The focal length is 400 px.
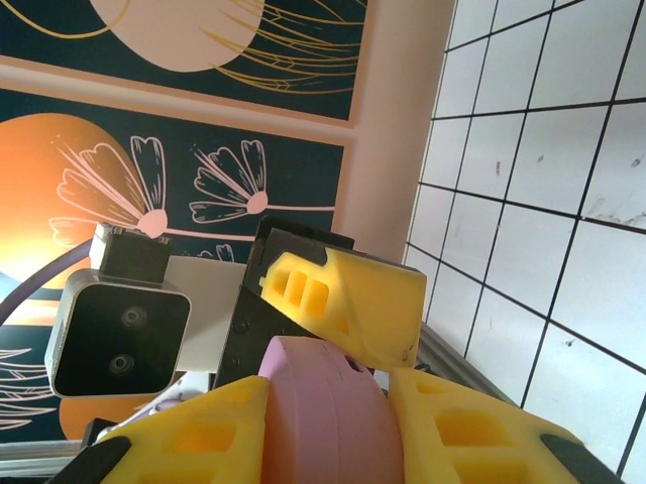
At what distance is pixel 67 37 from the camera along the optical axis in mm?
556

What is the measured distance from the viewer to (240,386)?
8.1 centimetres

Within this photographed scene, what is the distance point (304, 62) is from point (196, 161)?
0.774ft

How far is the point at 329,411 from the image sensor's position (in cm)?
7.5

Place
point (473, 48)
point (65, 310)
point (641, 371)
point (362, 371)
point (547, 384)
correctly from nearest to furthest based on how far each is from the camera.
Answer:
point (362, 371) < point (65, 310) < point (641, 371) < point (547, 384) < point (473, 48)

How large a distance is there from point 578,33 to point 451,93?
0.210 metres

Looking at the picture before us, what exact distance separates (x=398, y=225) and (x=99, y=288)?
633mm

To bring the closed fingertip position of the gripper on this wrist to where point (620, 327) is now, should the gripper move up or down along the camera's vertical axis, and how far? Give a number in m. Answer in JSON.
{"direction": "down", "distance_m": 0.030}

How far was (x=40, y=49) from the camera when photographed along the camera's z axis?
552 mm

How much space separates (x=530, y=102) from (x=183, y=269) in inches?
16.46

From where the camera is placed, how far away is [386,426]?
0.247ft

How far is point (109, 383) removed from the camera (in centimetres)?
14.2

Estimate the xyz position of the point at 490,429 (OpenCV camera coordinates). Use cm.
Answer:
(2.9, 3.1, 6.7)

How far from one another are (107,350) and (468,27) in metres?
0.602

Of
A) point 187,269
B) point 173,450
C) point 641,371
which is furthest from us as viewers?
point 641,371

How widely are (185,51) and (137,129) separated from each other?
13.7 cm

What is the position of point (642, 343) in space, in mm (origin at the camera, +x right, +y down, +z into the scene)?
(241, 73, 297)

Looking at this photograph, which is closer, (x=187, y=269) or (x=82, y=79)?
(x=187, y=269)

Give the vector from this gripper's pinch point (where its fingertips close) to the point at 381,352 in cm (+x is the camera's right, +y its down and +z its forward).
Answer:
(1.3, -0.7, 1.0)

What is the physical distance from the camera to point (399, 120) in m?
0.690

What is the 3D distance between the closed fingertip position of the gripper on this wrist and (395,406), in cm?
2.2

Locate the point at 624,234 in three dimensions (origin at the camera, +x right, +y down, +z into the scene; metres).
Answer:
(0.243, -0.010, 0.318)

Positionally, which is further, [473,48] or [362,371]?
[473,48]

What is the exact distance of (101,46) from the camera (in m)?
0.568

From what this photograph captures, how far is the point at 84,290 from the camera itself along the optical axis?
0.438 feet

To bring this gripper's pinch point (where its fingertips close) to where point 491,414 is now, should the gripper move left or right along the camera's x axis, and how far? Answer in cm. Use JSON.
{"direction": "right", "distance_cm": 2.7}

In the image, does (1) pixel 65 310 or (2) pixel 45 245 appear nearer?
(1) pixel 65 310
